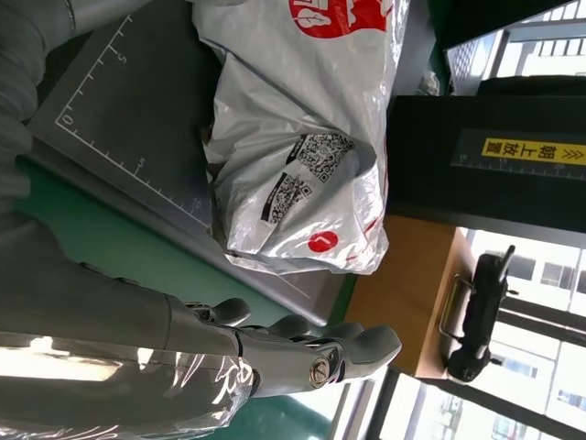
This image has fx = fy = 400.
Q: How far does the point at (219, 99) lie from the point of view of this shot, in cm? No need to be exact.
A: 22 centimeters
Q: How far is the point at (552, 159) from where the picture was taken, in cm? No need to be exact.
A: 35 centimeters
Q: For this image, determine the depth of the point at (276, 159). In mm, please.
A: 212 millimeters
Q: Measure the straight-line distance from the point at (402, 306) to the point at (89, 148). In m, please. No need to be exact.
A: 0.39 meters
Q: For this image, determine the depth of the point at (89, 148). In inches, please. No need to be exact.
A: 7 inches
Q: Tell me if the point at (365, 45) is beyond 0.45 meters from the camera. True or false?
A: False
